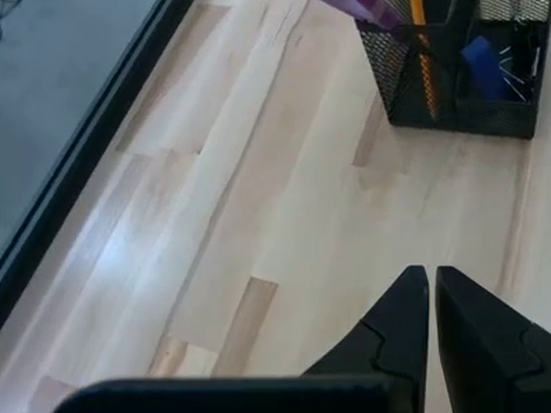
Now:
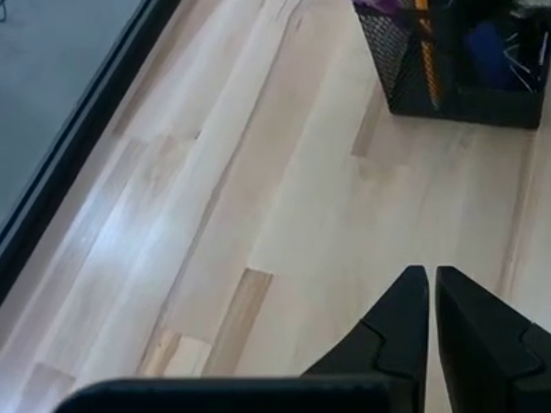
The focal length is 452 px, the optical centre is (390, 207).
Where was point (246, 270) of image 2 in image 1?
[251, 279]
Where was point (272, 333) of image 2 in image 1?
[277, 341]
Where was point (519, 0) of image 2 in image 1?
[512, 15]
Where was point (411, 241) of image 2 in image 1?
[411, 248]
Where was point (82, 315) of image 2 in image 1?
[88, 327]
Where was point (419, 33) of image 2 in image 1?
[418, 48]
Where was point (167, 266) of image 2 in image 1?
[172, 278]
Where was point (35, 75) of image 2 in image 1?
[31, 94]
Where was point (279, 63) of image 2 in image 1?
[280, 78]
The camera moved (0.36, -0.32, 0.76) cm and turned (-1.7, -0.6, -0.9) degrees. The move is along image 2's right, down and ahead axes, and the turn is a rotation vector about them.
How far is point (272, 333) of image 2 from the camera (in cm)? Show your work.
In image 1: (277, 341)
Lens distortion: small
With the camera's turn undone = (277, 341) rotated by (1.7, 0.6, 0.9) degrees = (281, 324)
Disparity in x = 281 − 272 = 9 px, too small to triangulate
Estimated depth ≈ 27.7 cm
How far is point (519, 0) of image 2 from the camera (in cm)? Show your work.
In image 1: (512, 15)
Lens distortion: small
With the camera's turn undone = (512, 15) rotated by (1.7, 0.6, 0.9) degrees = (522, 0)
Disparity in x = 522 − 519 = 3 px, too small to triangulate
Estimated depth ≈ 32.0 cm
